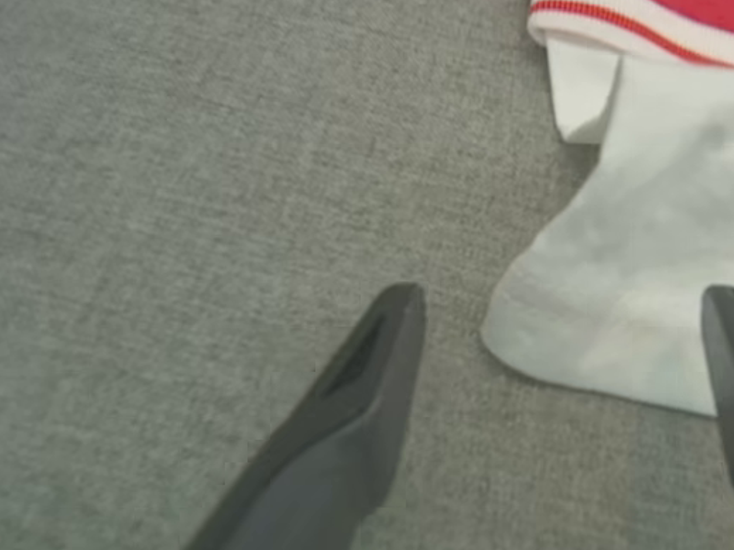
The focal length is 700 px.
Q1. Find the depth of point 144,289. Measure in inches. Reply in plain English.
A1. The distance between the lens and point 144,289 is 5 inches.

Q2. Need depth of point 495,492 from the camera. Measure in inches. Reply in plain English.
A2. Point 495,492 appears at a camera distance of 4 inches.

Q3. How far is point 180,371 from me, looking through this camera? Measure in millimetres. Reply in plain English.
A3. The range from the camera to point 180,371 is 111 millimetres.

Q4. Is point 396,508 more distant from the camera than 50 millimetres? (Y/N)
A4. Y.

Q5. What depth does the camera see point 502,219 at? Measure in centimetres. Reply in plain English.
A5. In this image, the depth of point 502,219 is roughly 12 centimetres.

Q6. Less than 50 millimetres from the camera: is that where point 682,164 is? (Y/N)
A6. N.

